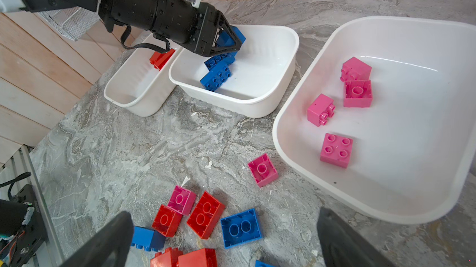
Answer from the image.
> How far would my fingertips travel in a straight line to get to the blue brick @ (241, 230)?
17.6 cm
> Need depth of the pink brick @ (337, 147) from the camera.
24.4 cm
> Side offset from my fingertips to the pink brick @ (337, 147)?
15.3 cm to the right
